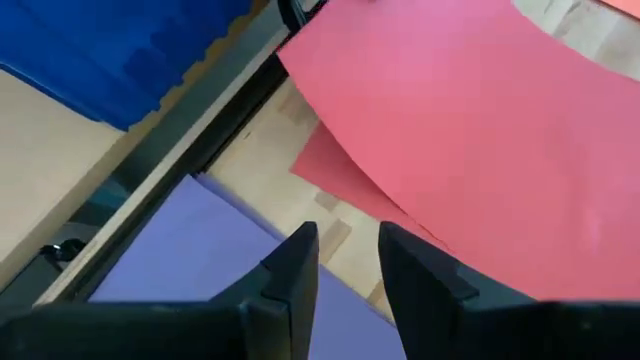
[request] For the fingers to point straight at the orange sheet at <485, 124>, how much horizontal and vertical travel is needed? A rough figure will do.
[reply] Shift it 14 centimetres to the right and 0 centimetres up.
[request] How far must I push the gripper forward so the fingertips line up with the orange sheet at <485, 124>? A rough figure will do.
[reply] Something like 21 centimetres.
